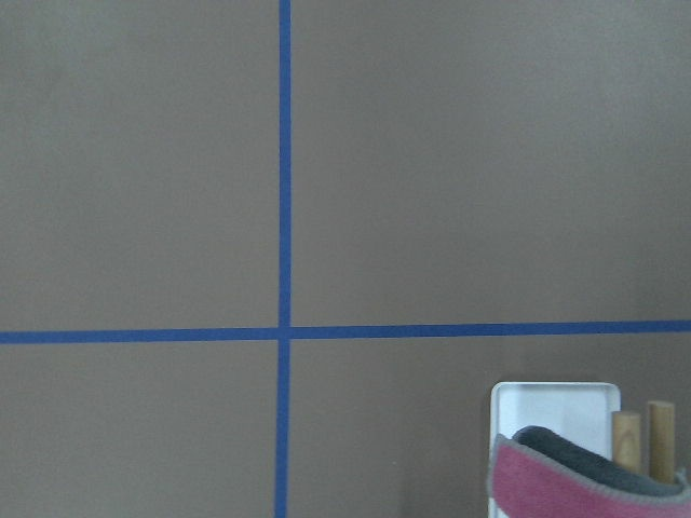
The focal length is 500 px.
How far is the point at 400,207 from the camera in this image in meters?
0.430

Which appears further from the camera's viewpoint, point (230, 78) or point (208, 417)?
point (230, 78)

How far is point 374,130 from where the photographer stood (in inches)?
17.13

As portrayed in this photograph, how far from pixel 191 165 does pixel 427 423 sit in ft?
0.958

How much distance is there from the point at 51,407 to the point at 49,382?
2.0 centimetres

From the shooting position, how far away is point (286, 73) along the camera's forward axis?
43.6cm

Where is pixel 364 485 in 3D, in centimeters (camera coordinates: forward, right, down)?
(40.8, 1.5, 18.1)

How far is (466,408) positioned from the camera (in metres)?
0.417

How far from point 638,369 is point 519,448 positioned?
17.1 cm

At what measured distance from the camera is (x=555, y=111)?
17.49 inches

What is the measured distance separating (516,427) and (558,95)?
0.291m

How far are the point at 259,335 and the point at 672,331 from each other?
1.156 ft

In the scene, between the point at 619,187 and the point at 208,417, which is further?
the point at 619,187

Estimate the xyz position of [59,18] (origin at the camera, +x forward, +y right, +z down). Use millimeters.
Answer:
(432, -247, -210)

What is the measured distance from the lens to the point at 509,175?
1.434 feet

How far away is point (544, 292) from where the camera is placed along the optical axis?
0.429 metres

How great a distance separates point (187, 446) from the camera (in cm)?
40.4

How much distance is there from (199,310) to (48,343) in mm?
124

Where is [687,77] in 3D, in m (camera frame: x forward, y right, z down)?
(0.453, 0.310, -0.168)

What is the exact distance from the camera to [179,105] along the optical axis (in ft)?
1.408
